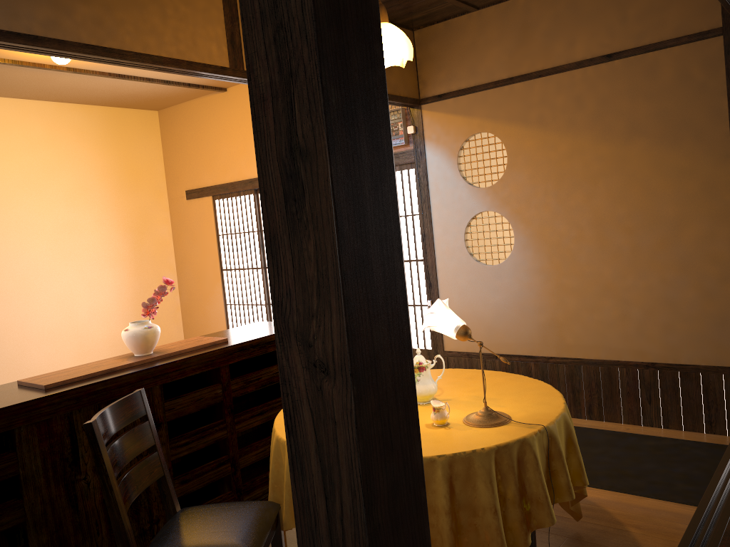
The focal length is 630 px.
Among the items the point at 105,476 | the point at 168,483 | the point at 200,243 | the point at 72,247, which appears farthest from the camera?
the point at 200,243

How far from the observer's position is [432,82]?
499 cm

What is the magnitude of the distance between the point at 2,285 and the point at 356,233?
623 centimetres

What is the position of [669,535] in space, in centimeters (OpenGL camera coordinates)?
(138, -127, -286)

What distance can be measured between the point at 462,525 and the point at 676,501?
5.02 feet

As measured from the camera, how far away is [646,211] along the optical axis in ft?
13.5

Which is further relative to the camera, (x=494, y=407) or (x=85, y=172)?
(x=85, y=172)

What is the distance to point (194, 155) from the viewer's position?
22.7 feet

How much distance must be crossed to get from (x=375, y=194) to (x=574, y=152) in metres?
4.01

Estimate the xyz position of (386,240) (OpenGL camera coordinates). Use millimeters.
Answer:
(24, 16, -683)

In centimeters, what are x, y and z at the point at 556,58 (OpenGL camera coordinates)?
(132, 136, -437)

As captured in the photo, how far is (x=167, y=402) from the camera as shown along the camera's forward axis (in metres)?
3.05

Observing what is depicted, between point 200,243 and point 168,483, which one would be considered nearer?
point 168,483

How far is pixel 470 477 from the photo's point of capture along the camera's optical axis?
2.27 m

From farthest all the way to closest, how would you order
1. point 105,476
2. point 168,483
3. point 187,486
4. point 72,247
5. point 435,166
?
1. point 72,247
2. point 435,166
3. point 187,486
4. point 168,483
5. point 105,476

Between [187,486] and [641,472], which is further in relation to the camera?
[641,472]

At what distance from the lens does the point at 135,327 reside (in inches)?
124

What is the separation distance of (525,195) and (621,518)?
7.60 feet

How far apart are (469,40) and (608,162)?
1413mm

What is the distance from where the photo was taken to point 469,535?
2.27 metres

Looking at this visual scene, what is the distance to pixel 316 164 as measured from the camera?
627 millimetres

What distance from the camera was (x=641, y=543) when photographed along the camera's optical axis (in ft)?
9.24

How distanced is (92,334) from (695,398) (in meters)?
5.52
